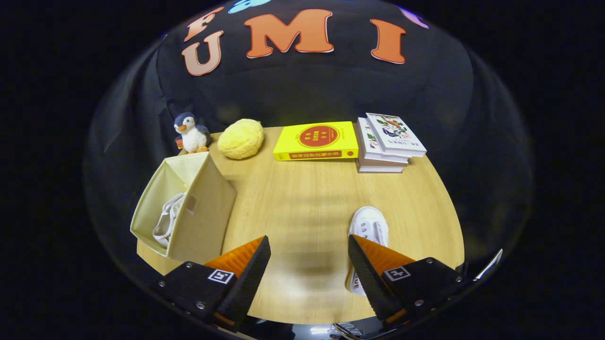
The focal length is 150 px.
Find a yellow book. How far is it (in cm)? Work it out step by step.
Location: (324, 140)
Opposite edges: (276, 142), (356, 139)
Apparent span = √((356 − 276)² + (142 − 139)²) = 80 px
True span ≈ 25.5 cm
Distance from the camera = focal length × true span / apparent span = 150 × 25.5 / 80 = 47.8 cm
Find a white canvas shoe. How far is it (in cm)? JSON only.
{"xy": [368, 227], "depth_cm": 27.3}
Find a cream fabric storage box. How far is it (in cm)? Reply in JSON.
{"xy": [187, 174], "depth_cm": 34.4}
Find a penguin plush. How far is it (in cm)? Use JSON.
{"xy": [194, 132], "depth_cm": 50.1}
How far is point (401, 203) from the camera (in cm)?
35.8
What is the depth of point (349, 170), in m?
0.451
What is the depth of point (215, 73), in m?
0.485
